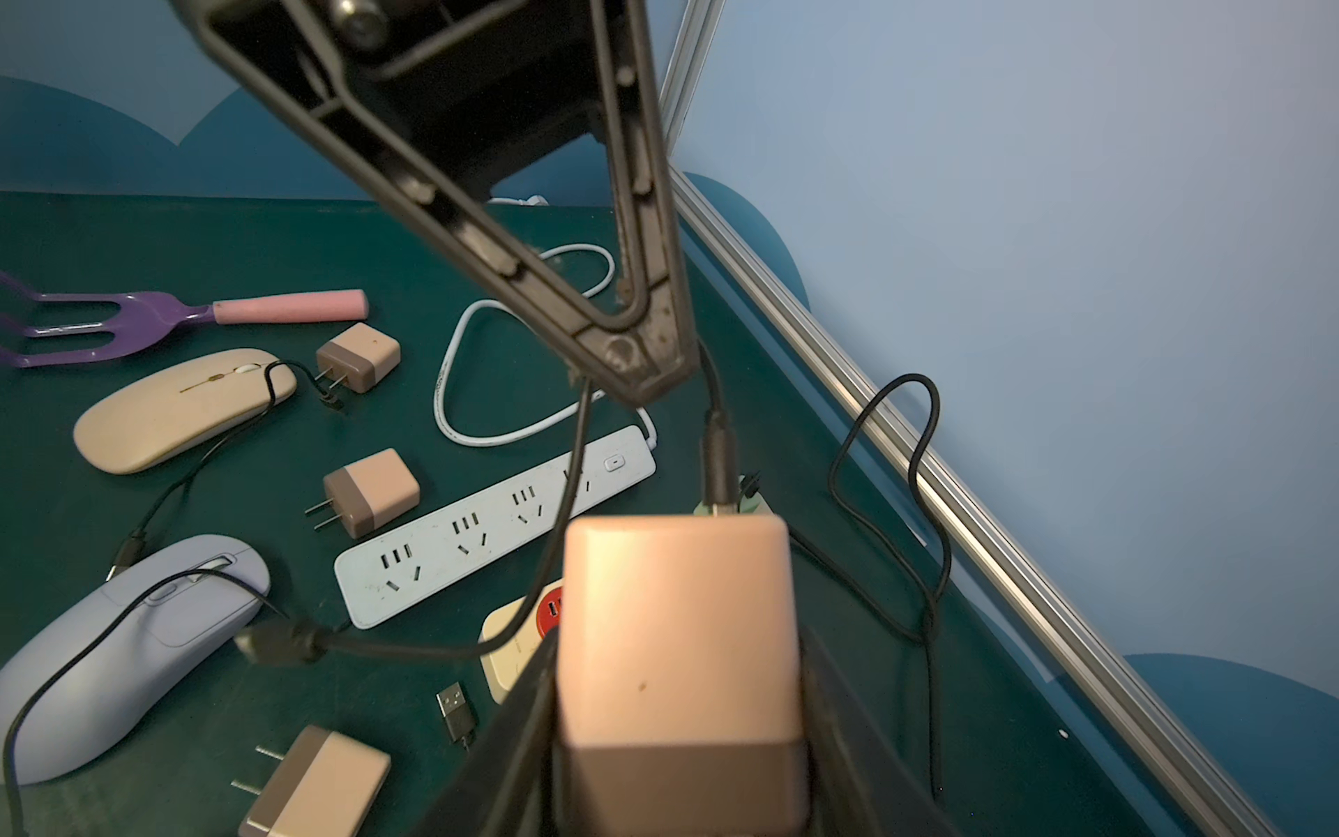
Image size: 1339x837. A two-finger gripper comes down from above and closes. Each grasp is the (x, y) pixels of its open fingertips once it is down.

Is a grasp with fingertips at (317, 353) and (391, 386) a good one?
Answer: Yes

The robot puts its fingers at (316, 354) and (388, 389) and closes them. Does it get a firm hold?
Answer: Yes

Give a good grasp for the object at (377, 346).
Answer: [[314, 349], [396, 390]]

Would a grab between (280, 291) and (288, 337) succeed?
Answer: Yes

